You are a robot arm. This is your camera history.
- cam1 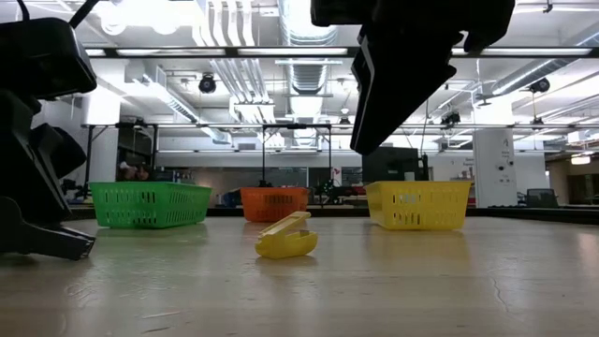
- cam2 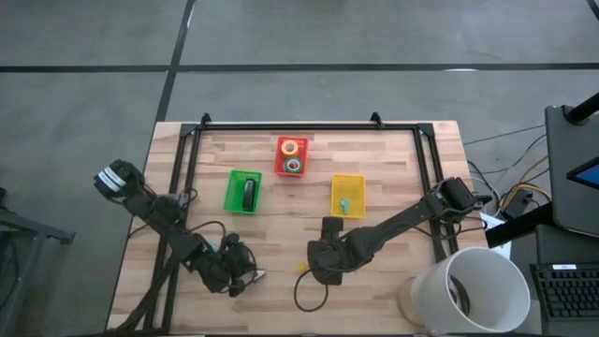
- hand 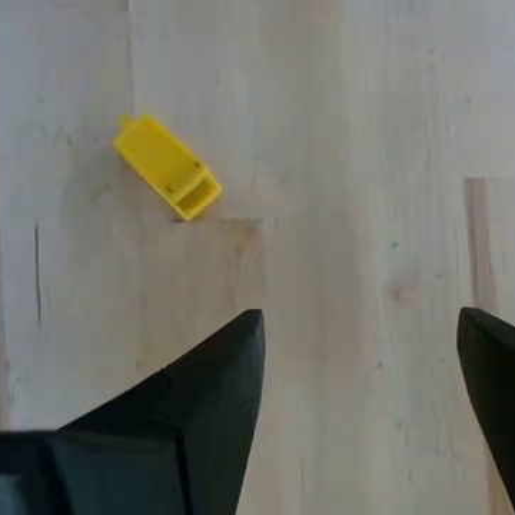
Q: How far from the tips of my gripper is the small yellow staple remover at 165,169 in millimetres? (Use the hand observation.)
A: Around 91 mm.
